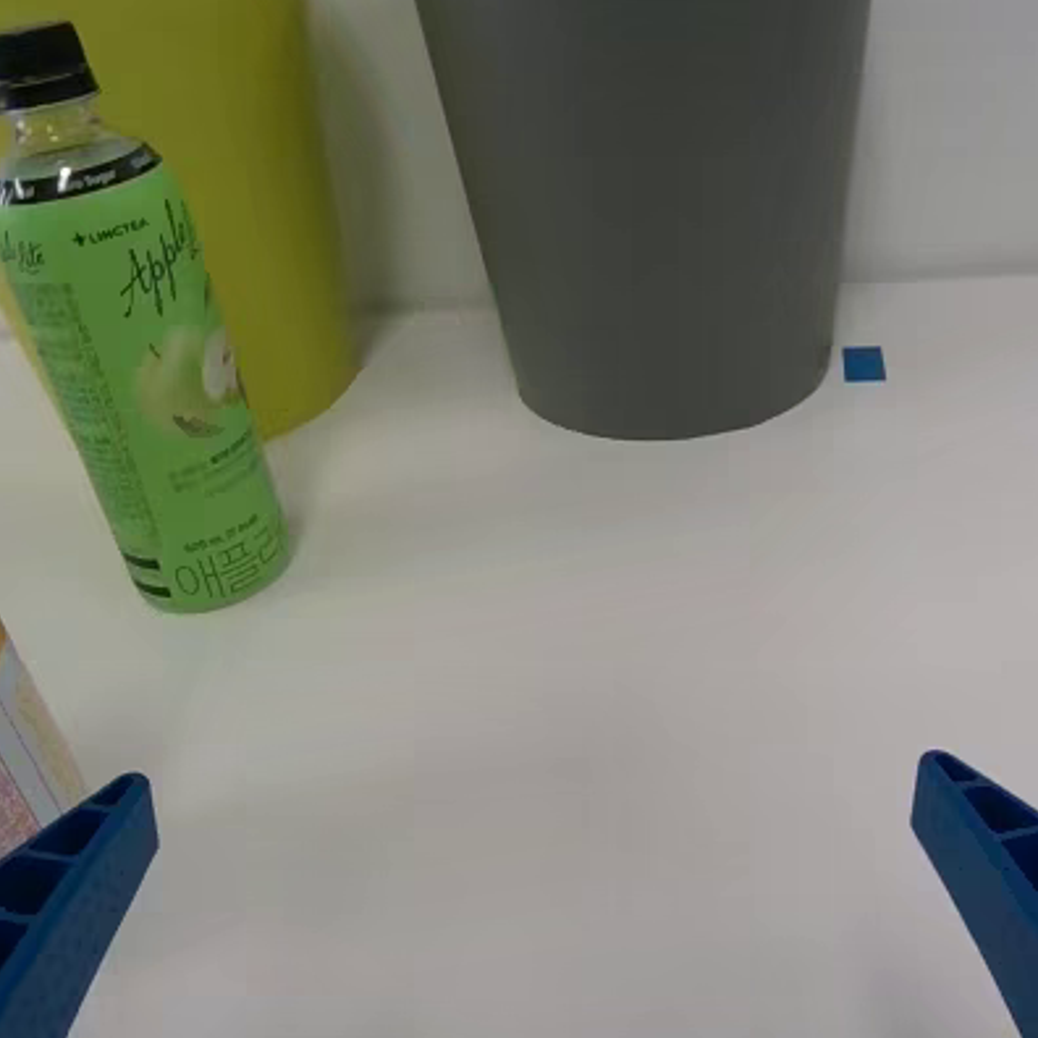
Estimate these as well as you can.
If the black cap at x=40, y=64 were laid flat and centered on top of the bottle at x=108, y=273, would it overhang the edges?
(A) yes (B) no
B
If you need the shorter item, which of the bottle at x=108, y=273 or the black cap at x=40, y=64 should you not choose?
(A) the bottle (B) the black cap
A
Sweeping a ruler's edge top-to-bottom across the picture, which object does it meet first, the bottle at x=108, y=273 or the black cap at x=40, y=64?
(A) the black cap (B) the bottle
A
